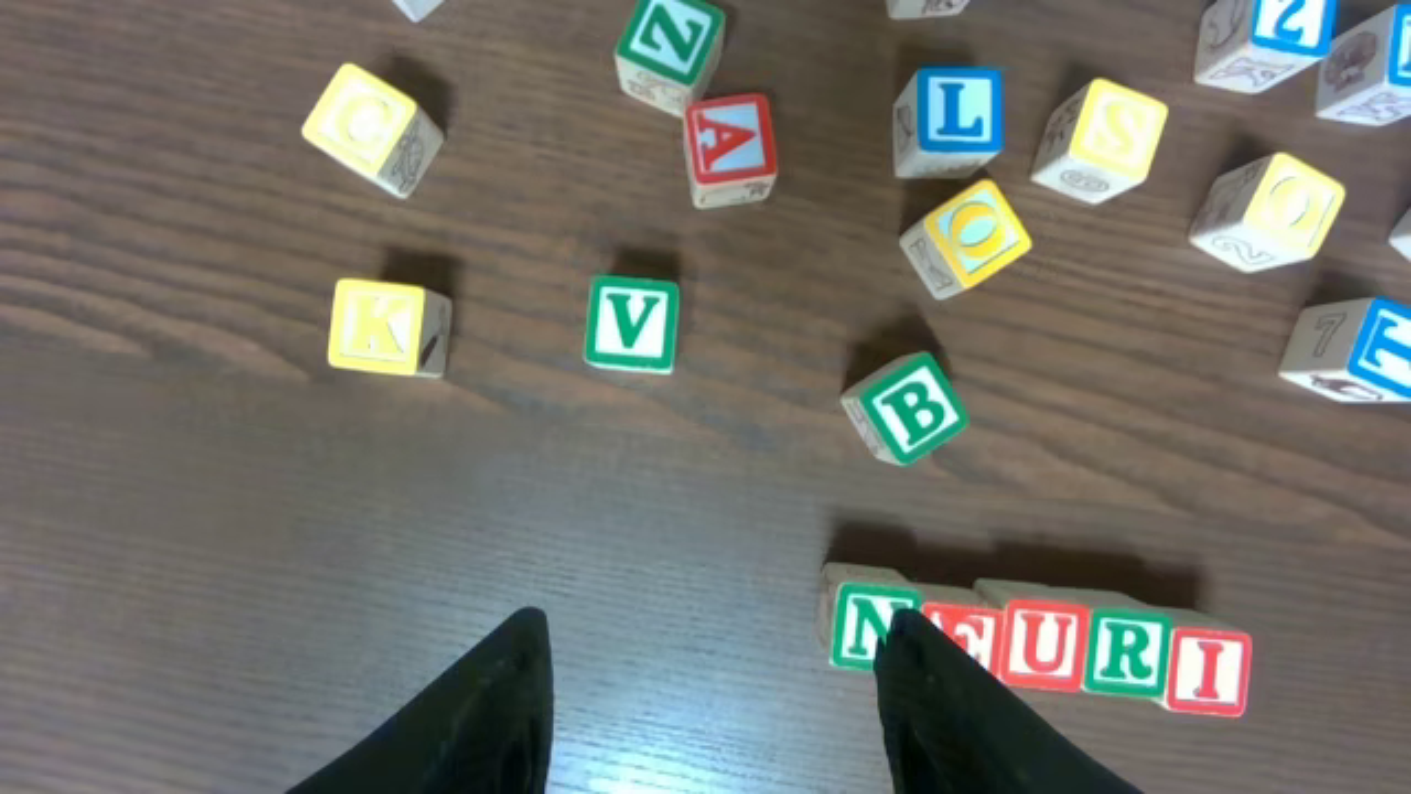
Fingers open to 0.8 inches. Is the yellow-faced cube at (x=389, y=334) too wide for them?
Yes.
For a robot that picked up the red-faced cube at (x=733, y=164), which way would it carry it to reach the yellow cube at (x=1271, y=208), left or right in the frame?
Right.
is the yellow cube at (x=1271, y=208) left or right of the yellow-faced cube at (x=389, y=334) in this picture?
Right.
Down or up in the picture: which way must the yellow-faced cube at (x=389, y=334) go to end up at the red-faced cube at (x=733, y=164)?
Up.
